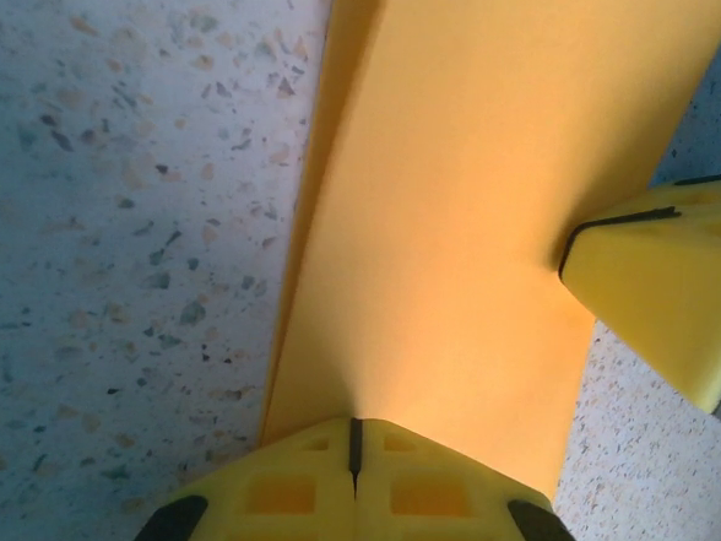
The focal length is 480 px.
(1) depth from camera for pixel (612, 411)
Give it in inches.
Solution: Somewhere near 6.5 inches.
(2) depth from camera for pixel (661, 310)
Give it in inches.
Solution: Somewhere near 3.7 inches.
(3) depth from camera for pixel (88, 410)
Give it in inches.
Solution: Somewhere near 2.5 inches.
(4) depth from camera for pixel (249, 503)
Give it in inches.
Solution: Somewhere near 2.6 inches.
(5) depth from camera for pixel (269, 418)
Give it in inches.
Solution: Somewhere near 3.2 inches.
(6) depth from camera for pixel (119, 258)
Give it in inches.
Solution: Somewhere near 2.4 inches.
